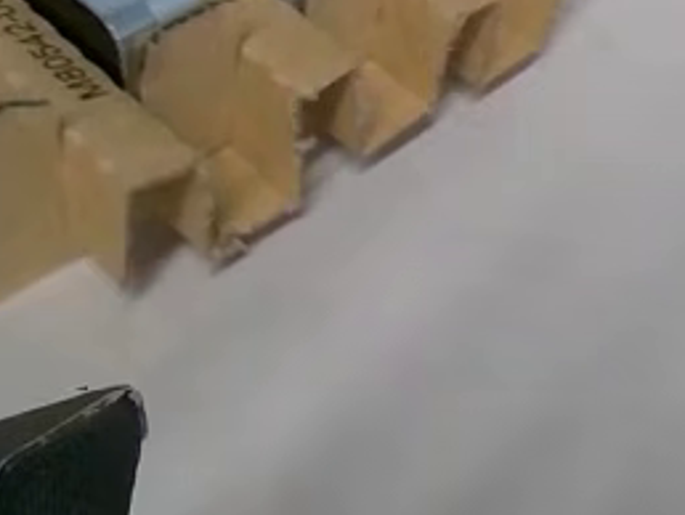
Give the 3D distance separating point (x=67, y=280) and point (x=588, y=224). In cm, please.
12.0 centimeters.

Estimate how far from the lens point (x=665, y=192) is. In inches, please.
10.3 inches.

